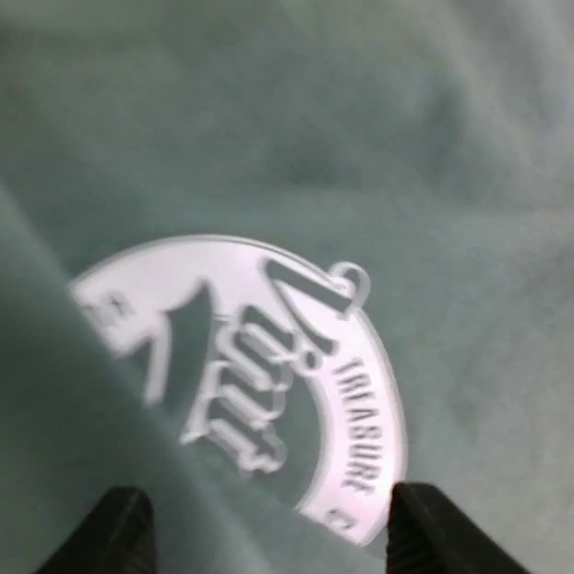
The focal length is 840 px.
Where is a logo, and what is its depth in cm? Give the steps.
Location: (276, 377)
Opposite edges: (109, 257), (405, 436)
Apparent span = √((405 − 109)² + (436 − 257)²) = 346 px
Physical span ≈ 7.3 cm
Distance from the camera = focal length × physical span ÷ apparent span = 840 × 7.3 ÷ 346 = 17.7 cm
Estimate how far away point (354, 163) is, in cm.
17.8
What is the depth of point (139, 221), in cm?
17.0
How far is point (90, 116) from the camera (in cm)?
16.8
